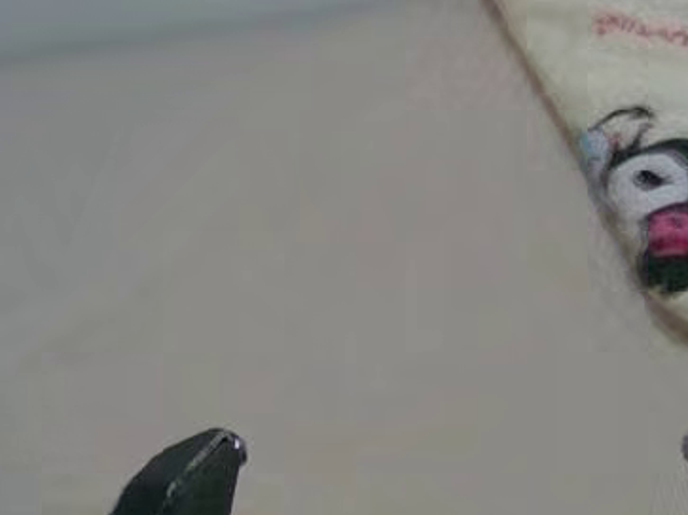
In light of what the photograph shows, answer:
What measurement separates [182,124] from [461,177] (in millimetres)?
309

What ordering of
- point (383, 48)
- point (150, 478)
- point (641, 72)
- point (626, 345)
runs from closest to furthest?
1. point (150, 478)
2. point (626, 345)
3. point (641, 72)
4. point (383, 48)

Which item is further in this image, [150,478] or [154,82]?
[154,82]

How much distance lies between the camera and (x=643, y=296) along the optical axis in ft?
1.83

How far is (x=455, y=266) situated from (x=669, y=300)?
6.61 inches

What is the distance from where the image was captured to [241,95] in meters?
0.85

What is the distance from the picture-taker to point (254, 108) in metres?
0.84

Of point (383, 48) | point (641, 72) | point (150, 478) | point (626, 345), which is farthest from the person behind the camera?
point (383, 48)

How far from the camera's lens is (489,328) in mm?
561

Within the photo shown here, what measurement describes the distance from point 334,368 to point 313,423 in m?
0.05

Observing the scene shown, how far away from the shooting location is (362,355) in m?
0.56

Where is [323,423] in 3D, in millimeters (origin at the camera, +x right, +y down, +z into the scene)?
(-14, 113, 522)

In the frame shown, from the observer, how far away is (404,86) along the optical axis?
82.7 centimetres

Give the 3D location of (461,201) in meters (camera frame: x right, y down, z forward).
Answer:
(0.103, -0.048, 0.676)

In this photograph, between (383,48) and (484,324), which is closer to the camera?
(484,324)

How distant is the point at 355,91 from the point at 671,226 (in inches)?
15.51

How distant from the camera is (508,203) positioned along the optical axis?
2.174ft

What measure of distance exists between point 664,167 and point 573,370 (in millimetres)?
182

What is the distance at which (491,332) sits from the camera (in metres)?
0.56

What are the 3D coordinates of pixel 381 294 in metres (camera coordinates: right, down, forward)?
(0.030, 0.030, 0.606)

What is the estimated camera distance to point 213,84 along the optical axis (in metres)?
0.88

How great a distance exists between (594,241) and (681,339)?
118mm
